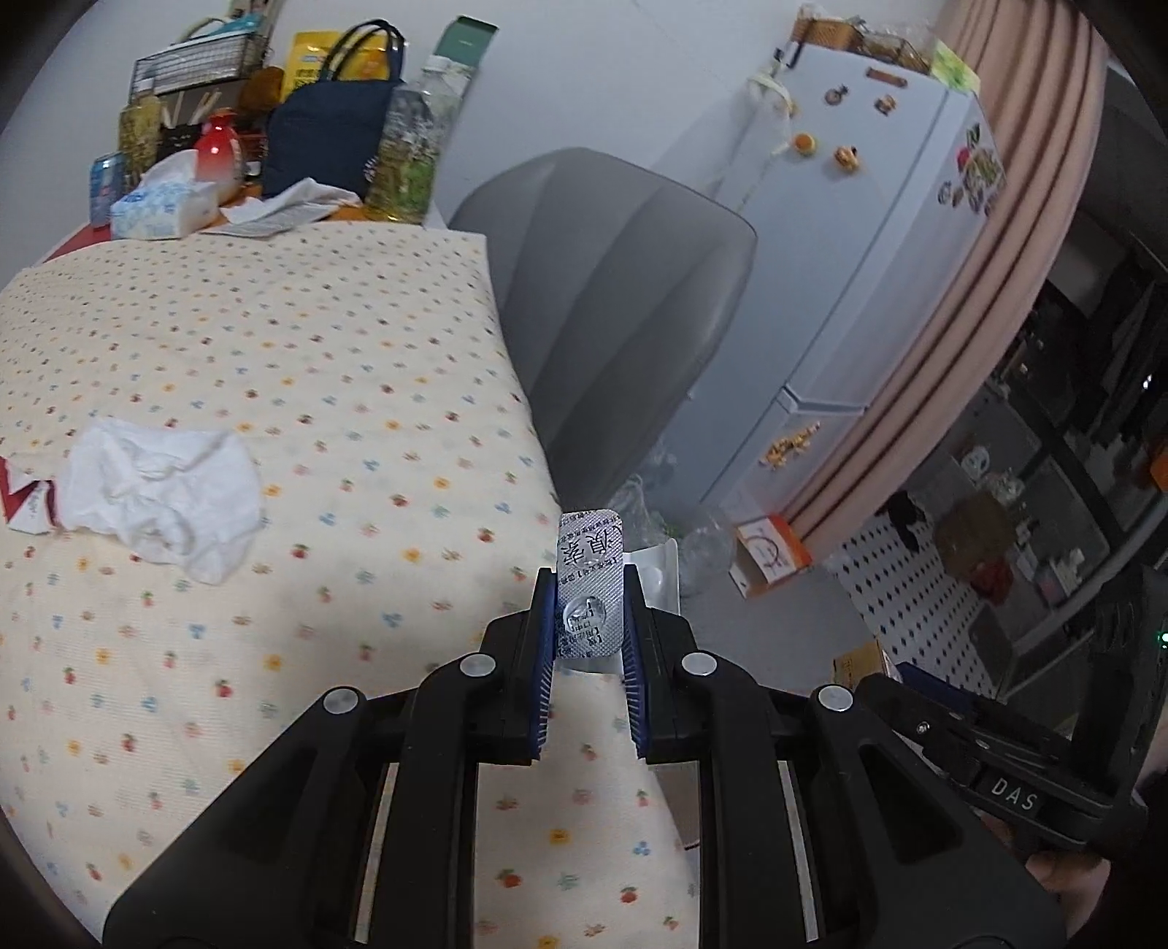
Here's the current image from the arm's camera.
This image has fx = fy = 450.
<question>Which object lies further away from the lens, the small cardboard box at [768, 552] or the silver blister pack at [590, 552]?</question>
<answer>small cardboard box</answer>
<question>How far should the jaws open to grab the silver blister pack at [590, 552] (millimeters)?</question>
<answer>17</answer>
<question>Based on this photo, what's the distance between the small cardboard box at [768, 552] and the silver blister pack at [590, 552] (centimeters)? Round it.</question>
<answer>129</answer>
